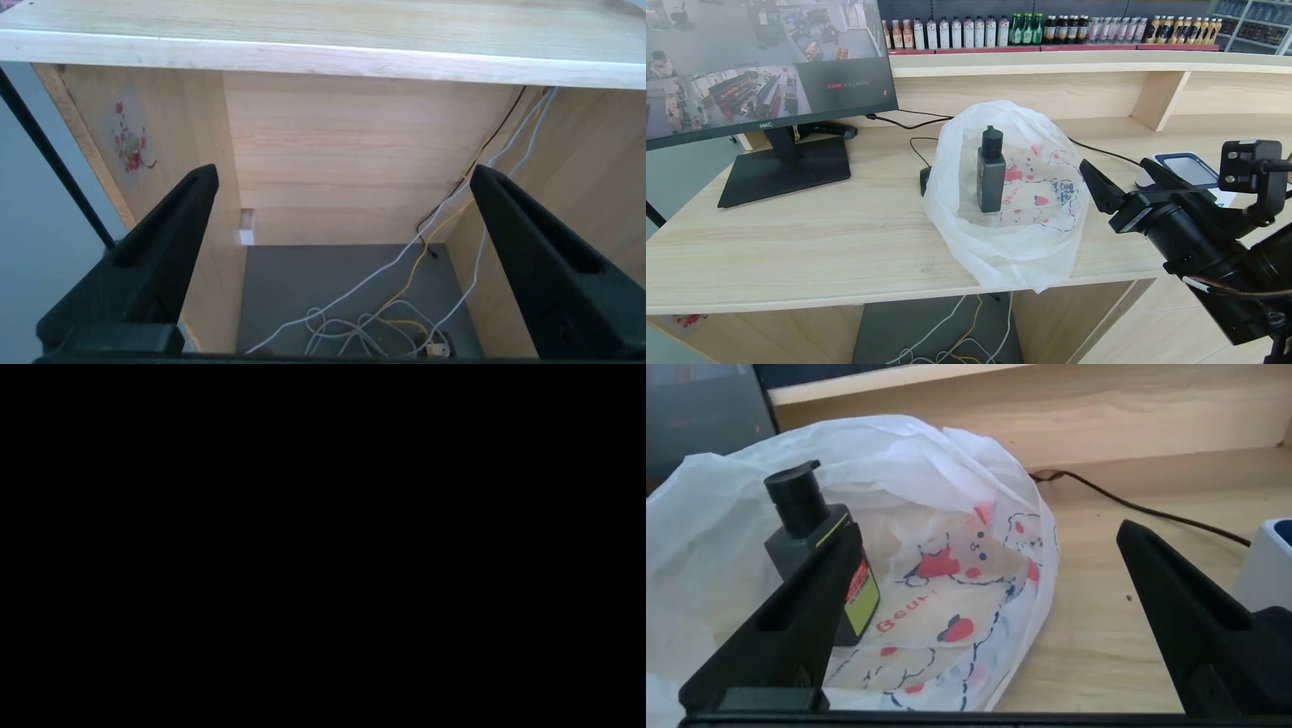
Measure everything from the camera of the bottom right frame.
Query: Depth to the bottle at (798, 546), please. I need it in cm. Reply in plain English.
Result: The distance from the camera to the bottle at (798, 546) is 21.7 cm.
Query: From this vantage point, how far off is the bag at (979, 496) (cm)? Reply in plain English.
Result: The camera sees the bag at (979, 496) at a depth of 30.9 cm.
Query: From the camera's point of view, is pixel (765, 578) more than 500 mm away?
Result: No
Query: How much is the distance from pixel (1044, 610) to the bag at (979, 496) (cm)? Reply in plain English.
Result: The distance from pixel (1044, 610) to the bag at (979, 496) is 13.5 cm.
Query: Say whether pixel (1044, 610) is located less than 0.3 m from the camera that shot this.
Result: Yes
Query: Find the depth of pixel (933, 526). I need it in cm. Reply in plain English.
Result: Along the camera's viewing axis, pixel (933, 526) is 35.2 cm out.
